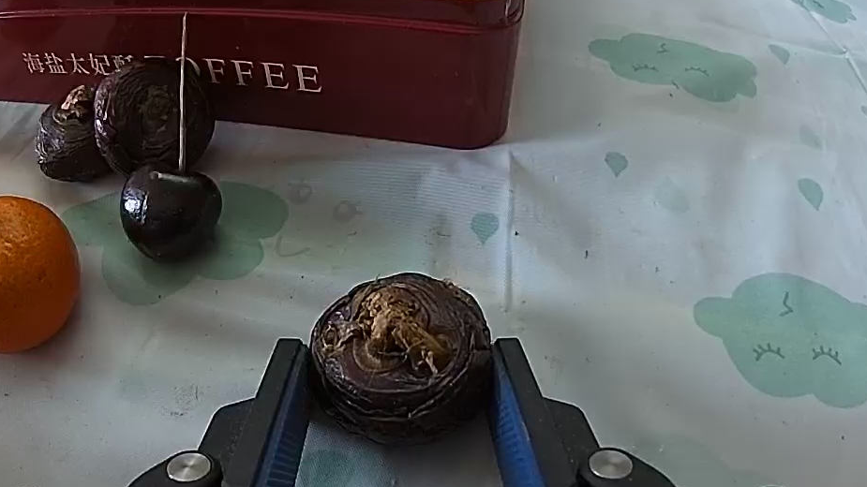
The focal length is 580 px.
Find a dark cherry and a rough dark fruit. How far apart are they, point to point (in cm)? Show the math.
Dark cherry: at (168, 212), depth ≈ 13.7 cm
Rough dark fruit: at (402, 355), depth ≈ 10.7 cm
Difference across the image ≈ 6.5 cm
Depth difference = 13.7 - 10.7 = 3.0 cm
Total distance = √(difference across the image² + depth difference²) = √(6.5² + 3.0²) = 7.2 cm
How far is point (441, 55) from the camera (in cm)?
15.2
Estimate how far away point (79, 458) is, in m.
0.111
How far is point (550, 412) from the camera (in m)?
0.092
